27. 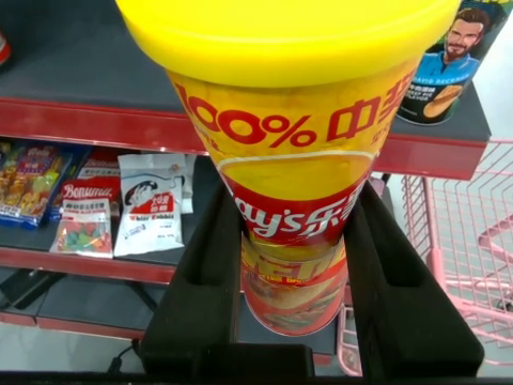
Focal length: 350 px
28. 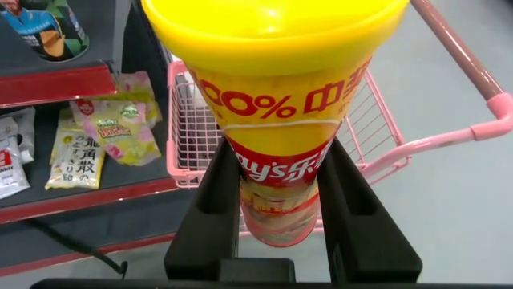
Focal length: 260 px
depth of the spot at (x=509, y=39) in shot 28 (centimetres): 199.5
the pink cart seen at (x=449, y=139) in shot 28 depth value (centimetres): 40.0
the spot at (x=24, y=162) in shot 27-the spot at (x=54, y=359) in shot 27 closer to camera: spot at (x=24, y=162) in shot 27
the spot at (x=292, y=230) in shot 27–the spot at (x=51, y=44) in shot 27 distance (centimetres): 43.3
